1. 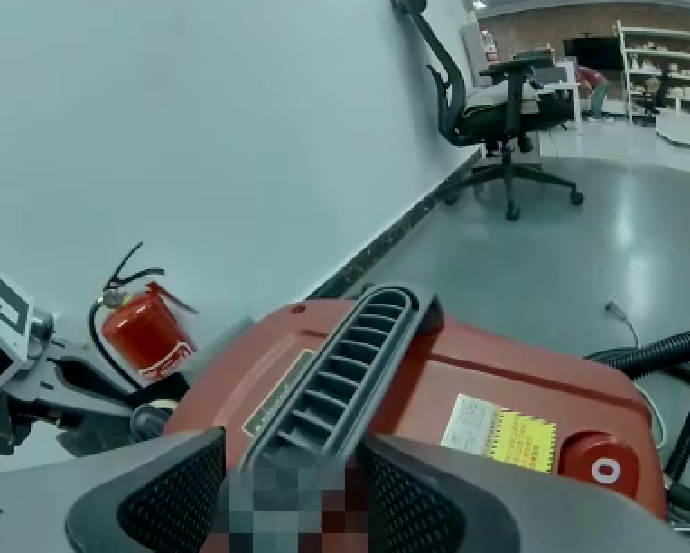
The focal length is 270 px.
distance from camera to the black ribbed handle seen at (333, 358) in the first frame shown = 0.106 m.
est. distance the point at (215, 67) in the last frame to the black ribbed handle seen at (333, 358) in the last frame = 0.735 m.
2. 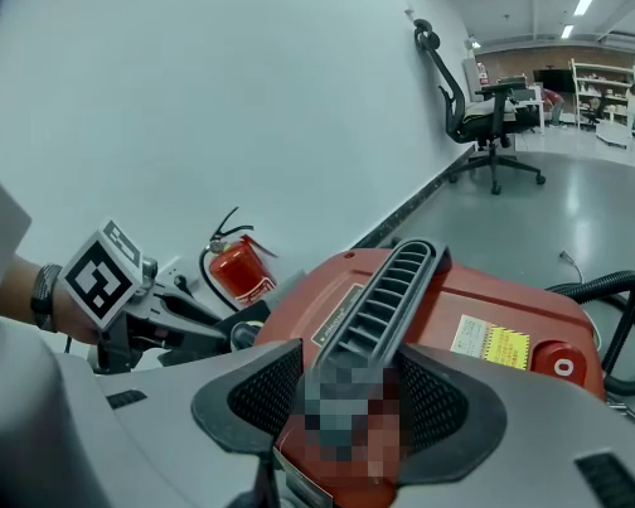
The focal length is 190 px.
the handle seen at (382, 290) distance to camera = 0.093 m.
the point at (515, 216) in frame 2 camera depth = 0.629 m.
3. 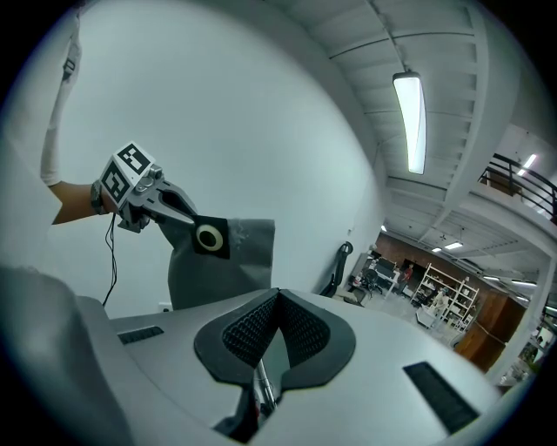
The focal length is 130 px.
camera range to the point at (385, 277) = 3.810 m.
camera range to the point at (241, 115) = 0.510 m.
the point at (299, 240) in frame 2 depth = 0.691 m.
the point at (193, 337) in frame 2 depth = 0.195 m.
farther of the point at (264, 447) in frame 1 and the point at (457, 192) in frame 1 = The point at (457, 192) in frame 1.
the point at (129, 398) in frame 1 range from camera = 0.197 m.
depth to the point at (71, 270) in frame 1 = 0.356 m.
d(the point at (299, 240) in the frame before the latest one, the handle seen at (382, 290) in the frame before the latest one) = 0.611 m.
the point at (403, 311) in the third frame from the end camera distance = 0.116 m.
